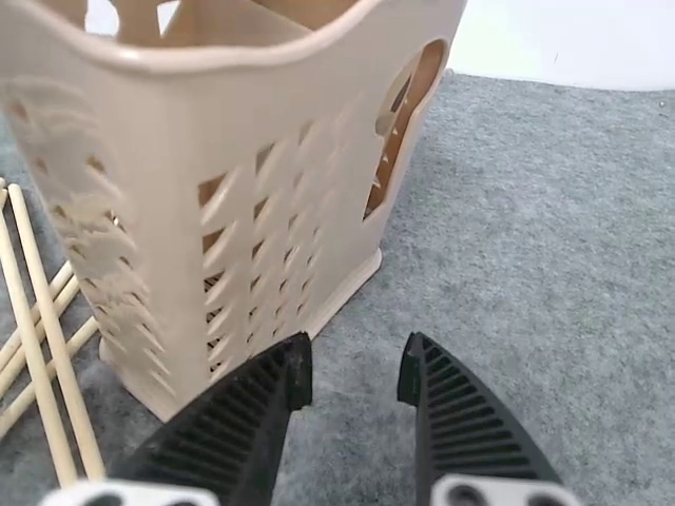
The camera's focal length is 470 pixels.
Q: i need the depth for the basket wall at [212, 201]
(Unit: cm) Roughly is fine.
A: Roughly 11cm.
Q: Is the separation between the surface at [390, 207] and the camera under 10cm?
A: Nope.
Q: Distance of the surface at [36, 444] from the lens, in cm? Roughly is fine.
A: Roughly 18cm.
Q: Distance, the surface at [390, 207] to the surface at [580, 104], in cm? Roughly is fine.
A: Roughly 32cm.
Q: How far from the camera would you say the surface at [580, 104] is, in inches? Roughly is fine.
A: Roughly 18in.
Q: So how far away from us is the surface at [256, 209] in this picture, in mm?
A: Roughly 126mm.
